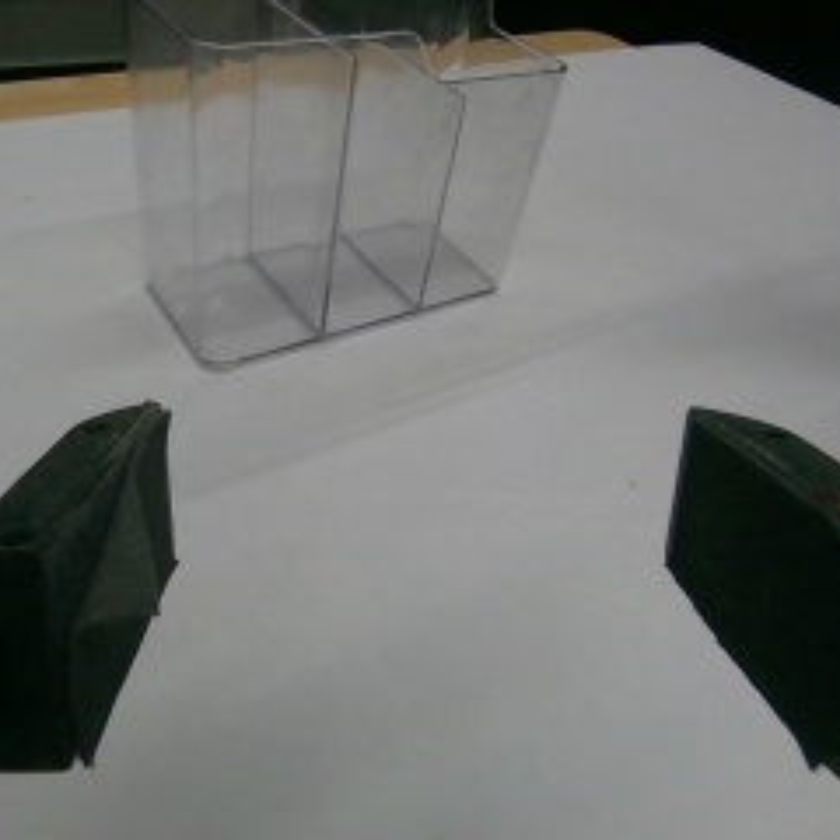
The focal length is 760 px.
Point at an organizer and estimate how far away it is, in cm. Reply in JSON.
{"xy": [344, 117], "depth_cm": 20.6}
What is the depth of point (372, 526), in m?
0.209
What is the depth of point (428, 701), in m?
0.174
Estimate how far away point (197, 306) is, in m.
0.232
